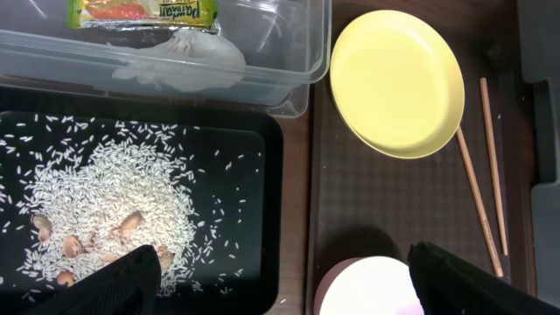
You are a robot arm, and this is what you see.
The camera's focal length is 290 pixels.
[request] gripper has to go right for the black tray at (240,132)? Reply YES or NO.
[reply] NO.
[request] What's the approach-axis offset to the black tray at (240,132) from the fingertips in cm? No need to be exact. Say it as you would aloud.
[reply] Twenty-two centimetres.
